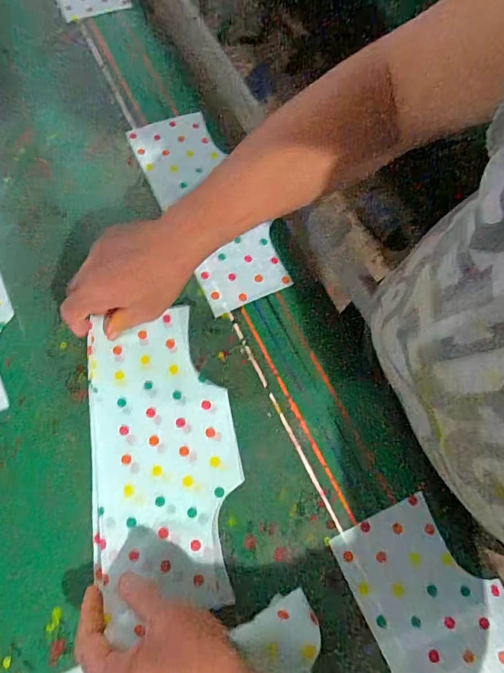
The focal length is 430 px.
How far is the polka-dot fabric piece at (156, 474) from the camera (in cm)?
41.8
